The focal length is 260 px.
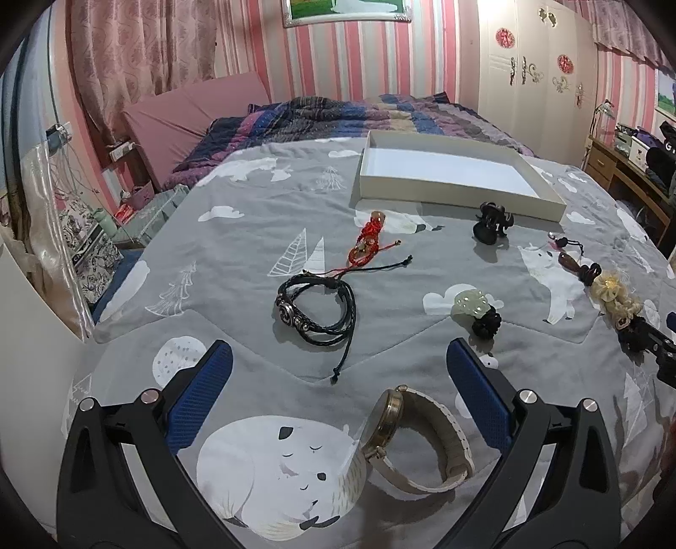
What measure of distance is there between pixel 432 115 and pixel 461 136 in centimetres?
52.2

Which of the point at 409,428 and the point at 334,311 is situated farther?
the point at 334,311

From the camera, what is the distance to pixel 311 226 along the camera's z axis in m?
0.310

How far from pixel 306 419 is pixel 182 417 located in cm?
11.3

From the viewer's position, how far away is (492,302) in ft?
0.697

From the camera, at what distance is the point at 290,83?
239.6 cm

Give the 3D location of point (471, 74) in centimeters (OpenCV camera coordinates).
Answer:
(131.5, -191.4, 176.3)

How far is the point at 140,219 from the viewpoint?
100.9 cm

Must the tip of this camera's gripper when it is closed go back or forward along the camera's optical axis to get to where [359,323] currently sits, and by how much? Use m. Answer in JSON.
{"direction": "forward", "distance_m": 0.081}

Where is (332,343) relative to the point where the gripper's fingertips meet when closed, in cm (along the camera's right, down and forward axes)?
(-0.4, 2.3, 6.6)

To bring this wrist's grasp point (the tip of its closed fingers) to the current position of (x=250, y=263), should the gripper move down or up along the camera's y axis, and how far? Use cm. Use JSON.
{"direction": "up", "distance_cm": 4.1}

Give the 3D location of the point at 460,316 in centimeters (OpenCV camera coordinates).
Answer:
(10.7, 4.1, 20.7)

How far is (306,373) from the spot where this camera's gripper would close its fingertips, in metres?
0.071

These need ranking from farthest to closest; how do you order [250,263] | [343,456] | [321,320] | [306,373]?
[250,263], [321,320], [306,373], [343,456]

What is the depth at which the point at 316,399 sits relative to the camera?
16.7cm

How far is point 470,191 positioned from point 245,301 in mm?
305

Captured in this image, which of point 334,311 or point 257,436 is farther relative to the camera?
point 334,311

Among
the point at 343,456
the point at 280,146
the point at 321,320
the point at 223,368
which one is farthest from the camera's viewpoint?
the point at 280,146

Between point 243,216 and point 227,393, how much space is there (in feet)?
0.783

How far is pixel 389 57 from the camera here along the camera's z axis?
6.794ft

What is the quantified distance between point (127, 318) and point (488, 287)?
385mm

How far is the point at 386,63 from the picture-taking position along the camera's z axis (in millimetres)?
2139

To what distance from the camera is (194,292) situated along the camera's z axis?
0.243m

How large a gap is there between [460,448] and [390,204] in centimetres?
29.3

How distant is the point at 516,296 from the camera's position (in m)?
0.213

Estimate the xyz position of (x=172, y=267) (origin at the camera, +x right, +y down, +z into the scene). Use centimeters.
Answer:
(-20.3, -0.3, 27.4)
